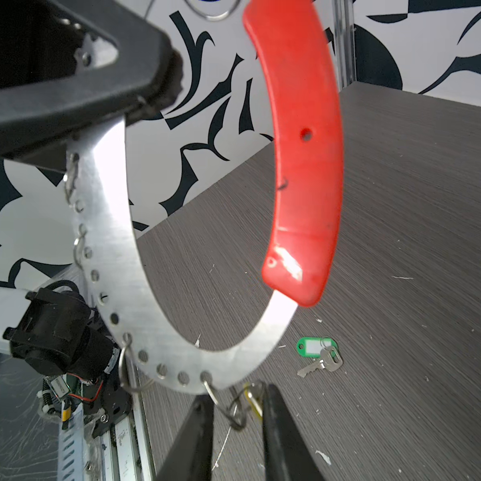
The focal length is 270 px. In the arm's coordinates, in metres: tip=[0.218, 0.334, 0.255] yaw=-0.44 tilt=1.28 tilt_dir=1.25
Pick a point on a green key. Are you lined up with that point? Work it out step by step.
Green key: at (313, 346)
Going straight down, the gripper lands at: (332, 479)
Error right in the picture ≈ 0.007 m (measured parallel to the ground, though from here the point appears left of the landing spot)
Error up in the picture ≈ 0.118 m
Picture right, in the arm's axes = (cos(yaw), sin(yaw)) = (cos(-0.44), sin(-0.44)) = (0.905, -0.426)
Picture up, in the arm's axes = (-sin(yaw), cos(yaw)) = (0.426, 0.905)
Move = error right · picture right + error up · picture up = 0.007 · (0.905, -0.426) + 0.118 · (0.426, 0.905) = (0.057, 0.104) m
Target = tip + move = (0.218, 0.334) + (0.057, 0.104) = (0.275, 0.438) m
Distance to move = √(0.057² + 0.104²) = 0.119 m
Lined up (within 0.02 m)? 0.119 ≥ 0.02, so no
